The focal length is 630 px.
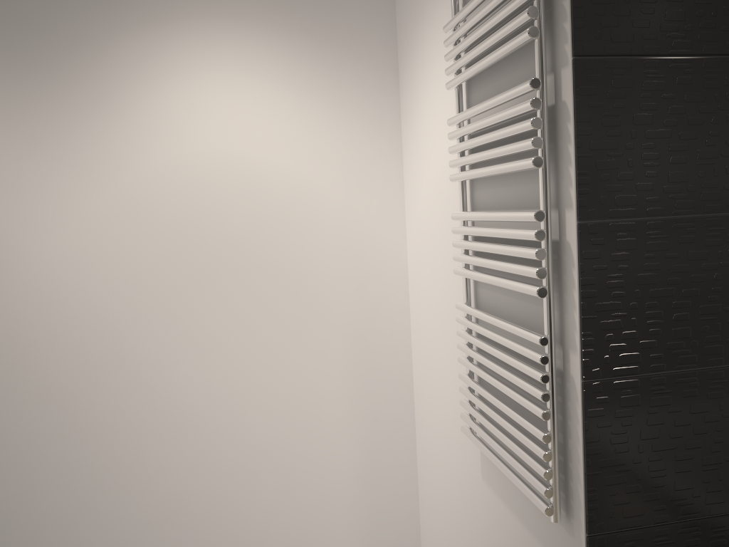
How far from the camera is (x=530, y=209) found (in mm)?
1262

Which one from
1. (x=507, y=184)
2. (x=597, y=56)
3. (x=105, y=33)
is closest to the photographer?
(x=597, y=56)

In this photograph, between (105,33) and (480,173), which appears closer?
(480,173)

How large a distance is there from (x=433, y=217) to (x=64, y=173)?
47.0 inches

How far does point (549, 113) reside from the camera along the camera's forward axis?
116 centimetres

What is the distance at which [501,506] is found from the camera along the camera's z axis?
1519 millimetres

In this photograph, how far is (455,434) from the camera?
1837mm

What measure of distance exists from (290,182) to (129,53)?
2.17 feet

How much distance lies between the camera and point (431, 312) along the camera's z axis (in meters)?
2.01

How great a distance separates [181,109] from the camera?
2.09 meters

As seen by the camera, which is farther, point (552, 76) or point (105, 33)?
point (105, 33)

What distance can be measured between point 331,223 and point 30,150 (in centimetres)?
100

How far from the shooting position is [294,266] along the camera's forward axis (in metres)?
2.19

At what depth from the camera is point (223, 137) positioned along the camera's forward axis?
2124 millimetres

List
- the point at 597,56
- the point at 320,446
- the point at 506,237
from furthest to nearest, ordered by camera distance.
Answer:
the point at 320,446 > the point at 506,237 > the point at 597,56

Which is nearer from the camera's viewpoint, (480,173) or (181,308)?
(480,173)

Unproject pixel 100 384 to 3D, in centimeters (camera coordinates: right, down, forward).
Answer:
(-88, 44, 210)

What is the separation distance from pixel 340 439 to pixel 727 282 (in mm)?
1471

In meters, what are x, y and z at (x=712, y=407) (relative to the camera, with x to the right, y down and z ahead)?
(0.64, 0.28, 1.16)

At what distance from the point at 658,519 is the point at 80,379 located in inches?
68.8

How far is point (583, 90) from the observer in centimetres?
107

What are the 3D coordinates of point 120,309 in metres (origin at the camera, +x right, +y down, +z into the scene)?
(-0.81, 0.19, 2.10)

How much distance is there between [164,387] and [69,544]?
0.61 metres
